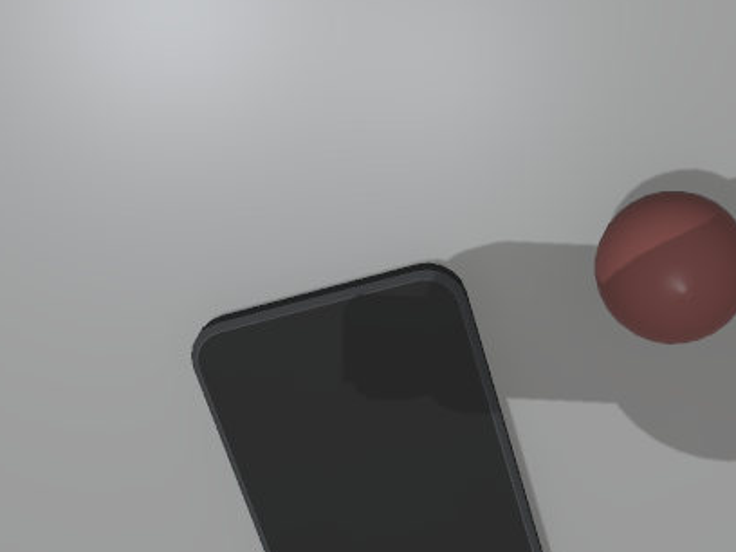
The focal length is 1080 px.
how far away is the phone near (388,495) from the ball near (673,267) 94 mm.
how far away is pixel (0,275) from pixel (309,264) 75 mm.
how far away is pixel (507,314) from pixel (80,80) 113 mm.
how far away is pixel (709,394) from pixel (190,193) 134 mm.
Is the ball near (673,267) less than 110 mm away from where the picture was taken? No.
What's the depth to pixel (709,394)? 260 mm.
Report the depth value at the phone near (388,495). 266 mm.
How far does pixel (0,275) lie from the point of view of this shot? 264 mm.
